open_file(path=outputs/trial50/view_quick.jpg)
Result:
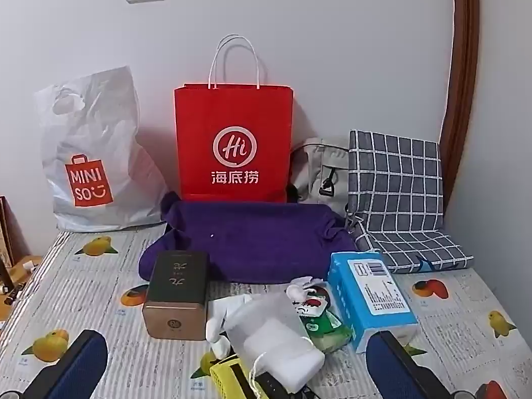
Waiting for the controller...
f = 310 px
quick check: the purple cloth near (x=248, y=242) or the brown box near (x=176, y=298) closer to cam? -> The brown box
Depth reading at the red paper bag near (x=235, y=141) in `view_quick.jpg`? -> ~58.4 cm
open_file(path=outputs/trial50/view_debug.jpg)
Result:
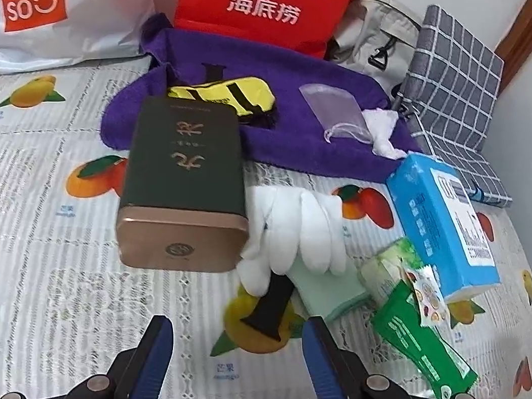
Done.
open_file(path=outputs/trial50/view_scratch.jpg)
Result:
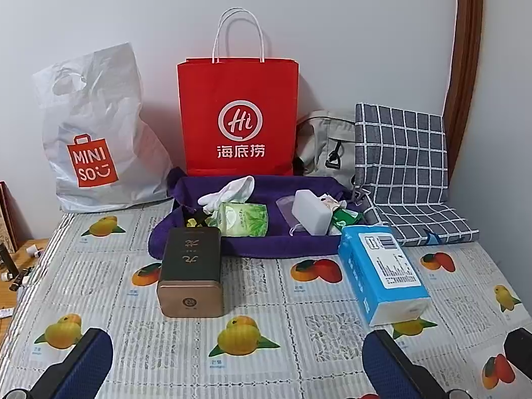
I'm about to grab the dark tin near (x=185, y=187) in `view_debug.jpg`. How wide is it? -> ~7.5 cm
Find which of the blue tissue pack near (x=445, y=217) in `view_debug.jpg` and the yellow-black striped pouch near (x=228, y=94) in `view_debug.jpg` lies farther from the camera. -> The yellow-black striped pouch
